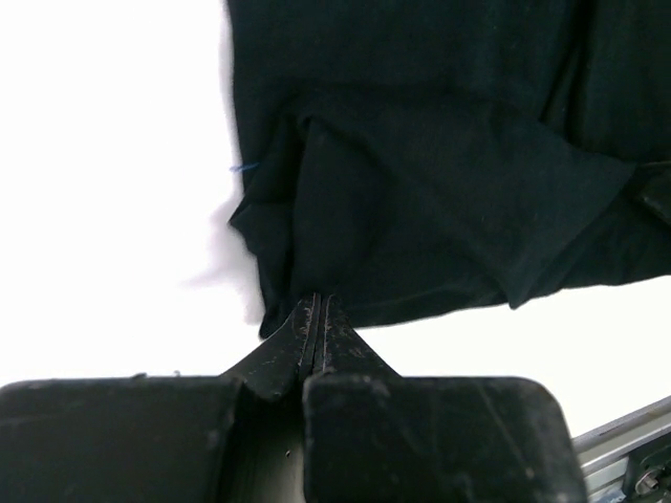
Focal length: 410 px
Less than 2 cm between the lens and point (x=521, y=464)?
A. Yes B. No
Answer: B. No
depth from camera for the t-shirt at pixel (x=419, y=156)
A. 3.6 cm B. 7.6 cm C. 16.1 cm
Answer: C. 16.1 cm
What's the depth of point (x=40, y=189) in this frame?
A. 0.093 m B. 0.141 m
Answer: B. 0.141 m
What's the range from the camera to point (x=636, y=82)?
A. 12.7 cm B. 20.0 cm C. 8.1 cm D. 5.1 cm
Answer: B. 20.0 cm
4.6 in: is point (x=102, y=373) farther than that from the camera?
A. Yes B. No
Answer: A. Yes
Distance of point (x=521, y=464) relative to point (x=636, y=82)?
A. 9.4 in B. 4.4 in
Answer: A. 9.4 in
